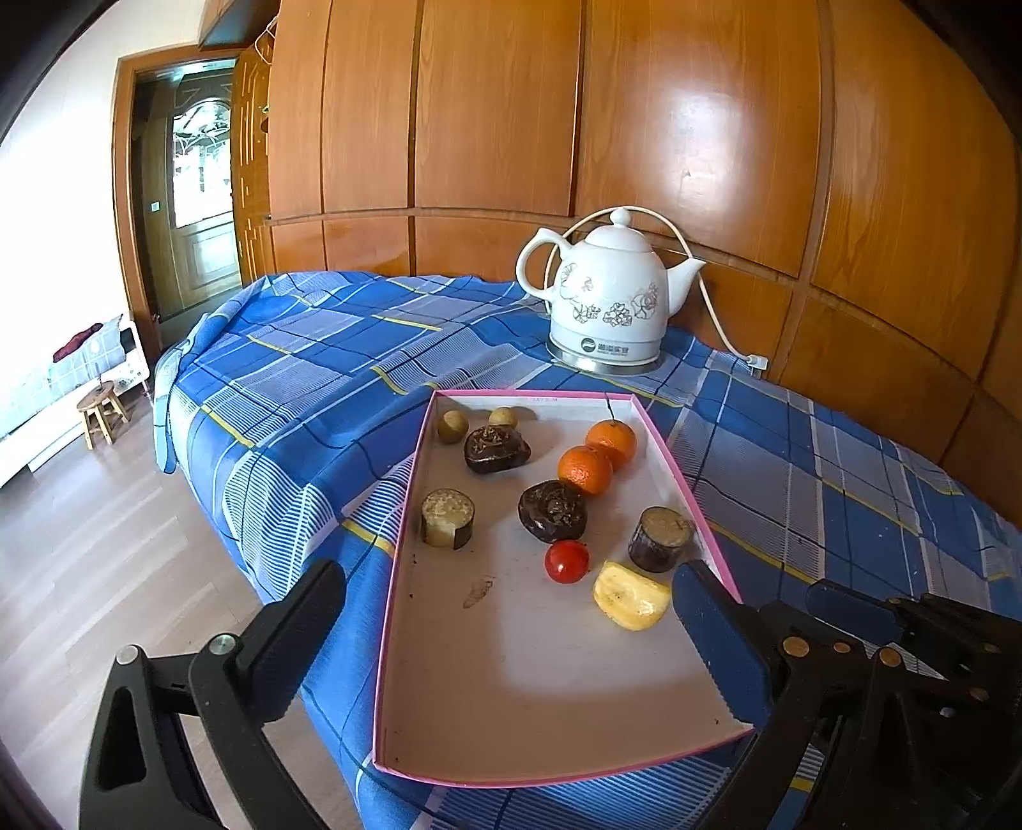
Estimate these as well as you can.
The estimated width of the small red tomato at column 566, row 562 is 0.026 meters.
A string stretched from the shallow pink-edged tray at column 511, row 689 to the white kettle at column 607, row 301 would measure 0.386 meters.
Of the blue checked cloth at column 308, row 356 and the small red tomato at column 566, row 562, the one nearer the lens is the small red tomato.
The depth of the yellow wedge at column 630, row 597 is 0.187 meters.
